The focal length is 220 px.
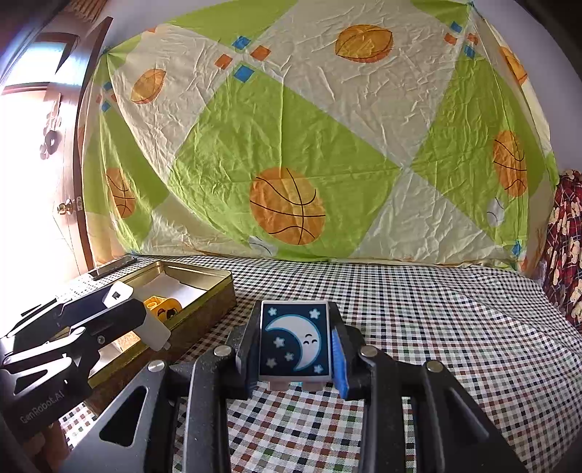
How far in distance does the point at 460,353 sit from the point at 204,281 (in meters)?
0.400

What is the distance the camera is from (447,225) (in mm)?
385

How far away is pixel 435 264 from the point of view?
416 mm

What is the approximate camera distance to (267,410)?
159 mm

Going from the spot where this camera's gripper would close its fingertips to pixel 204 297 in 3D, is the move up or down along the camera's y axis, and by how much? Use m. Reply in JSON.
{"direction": "down", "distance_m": 0.023}

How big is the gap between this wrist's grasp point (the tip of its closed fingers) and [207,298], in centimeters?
18.2

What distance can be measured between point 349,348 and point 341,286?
31.1 cm

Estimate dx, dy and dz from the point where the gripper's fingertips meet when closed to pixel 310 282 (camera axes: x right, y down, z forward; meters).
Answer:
(0.029, 0.021, 0.274)

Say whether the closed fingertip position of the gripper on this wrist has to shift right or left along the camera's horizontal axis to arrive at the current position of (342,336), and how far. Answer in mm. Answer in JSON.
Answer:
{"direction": "right", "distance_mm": 19}

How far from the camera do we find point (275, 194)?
0.434 meters

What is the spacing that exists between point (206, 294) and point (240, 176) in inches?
10.53

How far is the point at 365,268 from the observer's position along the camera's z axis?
1.473 ft

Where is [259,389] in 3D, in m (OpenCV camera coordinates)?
(-0.033, 0.133, 0.183)

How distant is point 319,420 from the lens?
14.7 cm

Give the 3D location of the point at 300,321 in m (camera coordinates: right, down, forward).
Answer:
(0.003, 0.031, 0.096)

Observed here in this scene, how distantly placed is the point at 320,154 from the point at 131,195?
1.734ft

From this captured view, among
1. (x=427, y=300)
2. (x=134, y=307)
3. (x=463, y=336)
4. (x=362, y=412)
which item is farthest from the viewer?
(x=427, y=300)

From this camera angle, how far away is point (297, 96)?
1.201ft

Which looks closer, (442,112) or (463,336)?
(463,336)

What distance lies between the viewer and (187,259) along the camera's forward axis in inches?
21.12

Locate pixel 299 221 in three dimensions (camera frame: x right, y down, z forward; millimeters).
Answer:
(11, -58, 442)

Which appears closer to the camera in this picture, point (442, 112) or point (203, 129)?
point (442, 112)

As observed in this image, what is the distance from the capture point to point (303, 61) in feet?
1.109

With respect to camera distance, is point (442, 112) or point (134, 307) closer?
point (134, 307)

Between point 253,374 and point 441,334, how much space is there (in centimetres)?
26.7

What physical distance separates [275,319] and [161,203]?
0.556 meters

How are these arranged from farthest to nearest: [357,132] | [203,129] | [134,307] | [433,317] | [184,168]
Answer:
[184,168], [203,129], [357,132], [433,317], [134,307]
